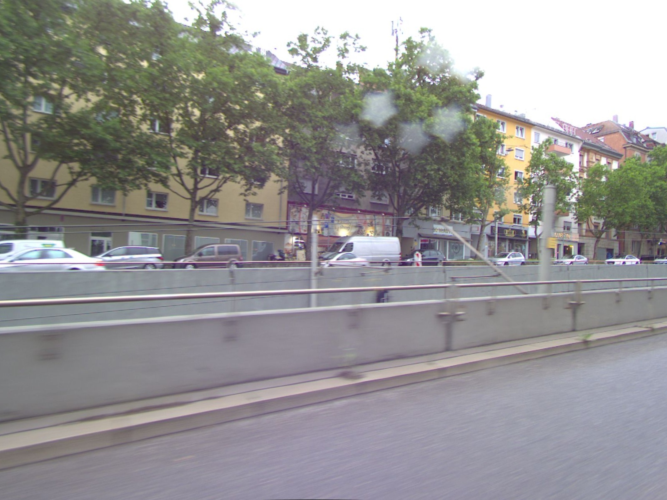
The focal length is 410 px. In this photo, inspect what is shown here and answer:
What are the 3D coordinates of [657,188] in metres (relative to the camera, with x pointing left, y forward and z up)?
(-41.01, 53.99, 7.49)

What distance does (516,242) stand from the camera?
56318 mm

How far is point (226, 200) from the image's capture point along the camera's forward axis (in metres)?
34.4

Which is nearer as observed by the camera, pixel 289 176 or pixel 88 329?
pixel 88 329

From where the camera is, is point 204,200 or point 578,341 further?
point 204,200

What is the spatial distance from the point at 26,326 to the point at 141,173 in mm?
16593

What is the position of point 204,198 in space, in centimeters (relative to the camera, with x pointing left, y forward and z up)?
(1076, 3378, 410)

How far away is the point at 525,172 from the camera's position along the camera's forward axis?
5557 cm

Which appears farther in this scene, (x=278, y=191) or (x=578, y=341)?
(x=278, y=191)

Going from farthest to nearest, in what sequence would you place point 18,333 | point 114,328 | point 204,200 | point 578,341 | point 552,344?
point 204,200 → point 114,328 → point 18,333 → point 578,341 → point 552,344

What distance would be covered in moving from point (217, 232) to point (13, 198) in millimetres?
14165

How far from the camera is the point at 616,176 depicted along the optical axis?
5198 centimetres

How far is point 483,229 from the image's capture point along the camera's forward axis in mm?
51254

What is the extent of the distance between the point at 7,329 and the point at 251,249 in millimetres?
25814

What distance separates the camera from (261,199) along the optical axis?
36.0 m

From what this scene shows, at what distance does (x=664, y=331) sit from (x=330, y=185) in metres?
27.5

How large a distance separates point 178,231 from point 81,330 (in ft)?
73.3

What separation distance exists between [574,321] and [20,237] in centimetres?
2727

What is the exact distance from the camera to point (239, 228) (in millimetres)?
35081

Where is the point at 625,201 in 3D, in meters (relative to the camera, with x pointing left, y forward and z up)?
(-34.53, 50.23, 5.47)

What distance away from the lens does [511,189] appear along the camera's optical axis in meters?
54.2

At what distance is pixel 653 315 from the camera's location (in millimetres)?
9637

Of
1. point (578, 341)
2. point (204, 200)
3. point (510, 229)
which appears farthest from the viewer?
point (510, 229)
